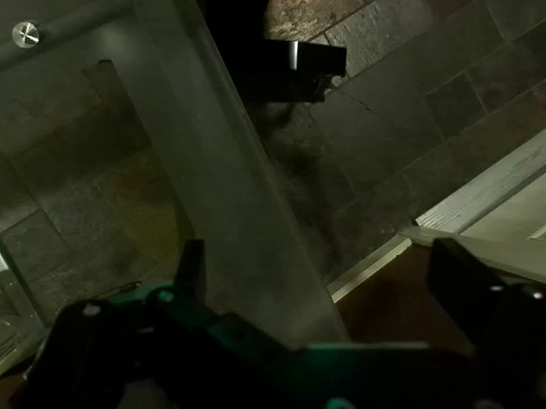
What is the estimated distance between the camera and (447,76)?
4.812 ft

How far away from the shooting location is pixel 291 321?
45.9 centimetres

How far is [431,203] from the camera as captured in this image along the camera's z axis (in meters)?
1.487

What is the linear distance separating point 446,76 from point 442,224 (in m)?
0.503

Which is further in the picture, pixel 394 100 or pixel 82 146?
pixel 394 100

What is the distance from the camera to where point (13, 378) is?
1.080ft

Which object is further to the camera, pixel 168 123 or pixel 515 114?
pixel 515 114

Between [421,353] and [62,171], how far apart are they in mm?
1214

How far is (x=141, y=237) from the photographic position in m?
1.179

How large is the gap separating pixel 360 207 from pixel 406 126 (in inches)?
12.44

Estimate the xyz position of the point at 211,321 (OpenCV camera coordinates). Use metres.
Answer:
(-0.015, 0.028, 0.097)

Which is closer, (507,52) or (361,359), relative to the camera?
(361,359)

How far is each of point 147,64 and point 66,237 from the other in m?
0.891

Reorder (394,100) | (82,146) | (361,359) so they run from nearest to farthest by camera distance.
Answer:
(361,359) < (82,146) < (394,100)

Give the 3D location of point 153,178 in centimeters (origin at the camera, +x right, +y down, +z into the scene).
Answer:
(-34.1, -7.6, 116.9)

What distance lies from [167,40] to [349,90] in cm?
106.7

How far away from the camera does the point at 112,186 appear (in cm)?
115.5

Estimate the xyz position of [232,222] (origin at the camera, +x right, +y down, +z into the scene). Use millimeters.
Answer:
(-44, 19, 444)

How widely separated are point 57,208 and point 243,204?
0.902 metres

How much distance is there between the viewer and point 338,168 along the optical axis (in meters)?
1.419

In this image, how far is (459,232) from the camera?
1.494 m

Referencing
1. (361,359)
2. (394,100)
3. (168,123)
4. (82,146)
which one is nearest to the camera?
(361,359)

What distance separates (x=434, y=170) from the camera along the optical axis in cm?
148.4
